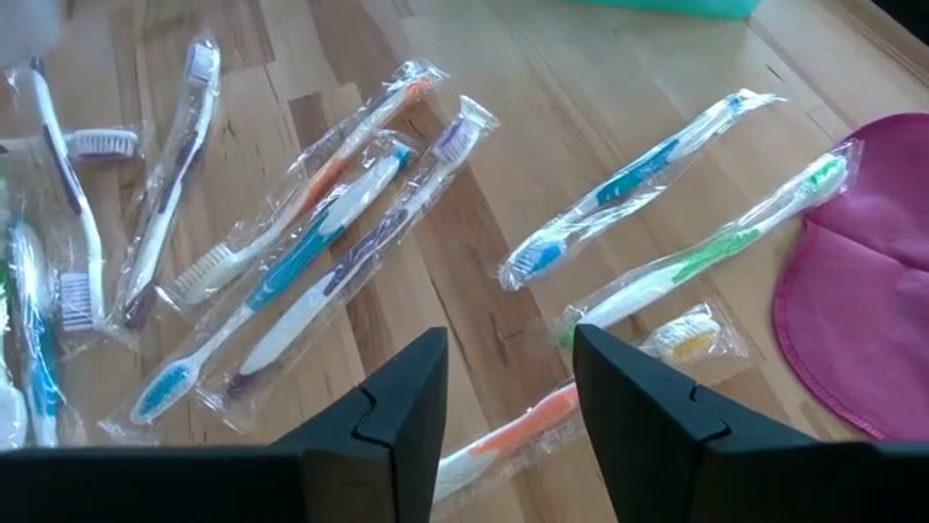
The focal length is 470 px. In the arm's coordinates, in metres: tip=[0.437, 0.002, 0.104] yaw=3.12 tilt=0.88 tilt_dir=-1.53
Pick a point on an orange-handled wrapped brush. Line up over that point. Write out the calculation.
Orange-handled wrapped brush: at (507, 427)
Spot straight below the gripper: (517, 425)
Gap right in the picture: about -0.004 m
Gap up in the picture: about 0.000 m
Picture right, in the arm's axes = (cos(yaw), sin(yaw)) = (cos(3.12), sin(3.12)) = (-1.000, 0.022)
Picture up, in the arm's axes = (-sin(yaw), cos(yaw)) = (-0.022, -1.000)
Move = gap right * picture right + gap up * picture up = -0.004 * (-1.000, 0.022) + 0.000 * (-0.022, -1.000) = (0.004, 0.000) m
New position = tip + move = (0.437, 0.002) + (0.004, 0.000) = (0.441, 0.002) m
Length of the move = sqrt(0.004^2 + 0.000^2) = 0.004 m
Already lined up (within 0.02 m)? 0.004 < 0.02, so yes
